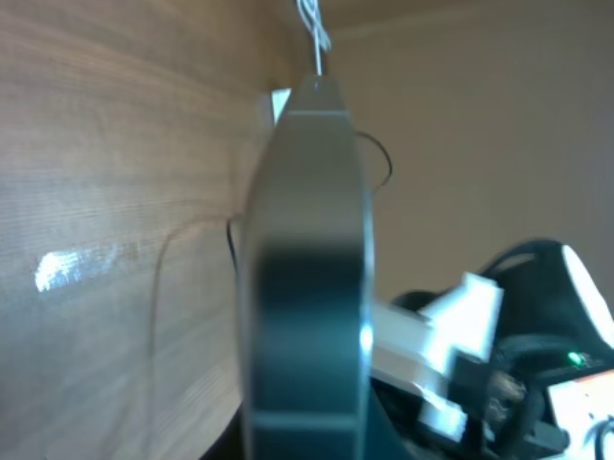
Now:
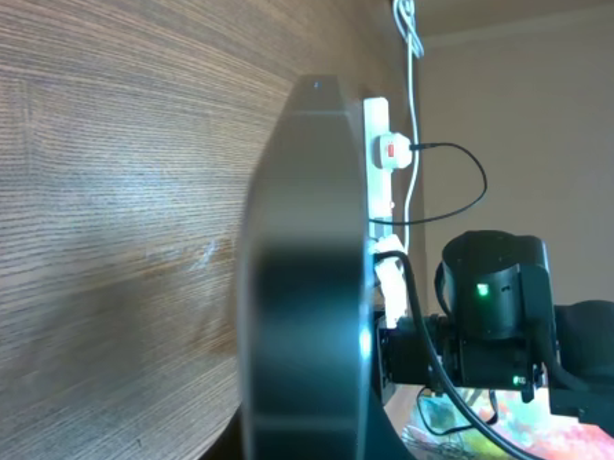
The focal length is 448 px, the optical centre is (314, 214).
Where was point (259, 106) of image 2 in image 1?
[157, 103]
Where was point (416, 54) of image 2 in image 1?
[323, 47]
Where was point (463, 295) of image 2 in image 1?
moved
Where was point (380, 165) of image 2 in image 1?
hidden
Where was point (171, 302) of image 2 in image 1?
[72, 309]
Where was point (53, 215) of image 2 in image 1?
out of view
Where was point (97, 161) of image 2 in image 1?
out of view
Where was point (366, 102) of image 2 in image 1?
[276, 95]
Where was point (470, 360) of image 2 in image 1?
moved
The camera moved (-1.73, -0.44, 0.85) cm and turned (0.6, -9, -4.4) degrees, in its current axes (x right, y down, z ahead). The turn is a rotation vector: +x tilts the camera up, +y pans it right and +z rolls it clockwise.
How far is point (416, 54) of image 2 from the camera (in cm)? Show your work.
Same point in image 1: (323, 47)
Lens distortion: small
With the camera's turn undone = (323, 47) rotated by (-0.6, 9, 4.4) degrees = (407, 53)
Disparity in x = 407 − 416 = -9 px, too small to triangulate
Estimated depth ≈ 94.0 cm
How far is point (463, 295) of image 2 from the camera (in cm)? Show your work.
Same point in image 1: it moved, so can't triangulate
Estimated depth ≈ 30.9 cm
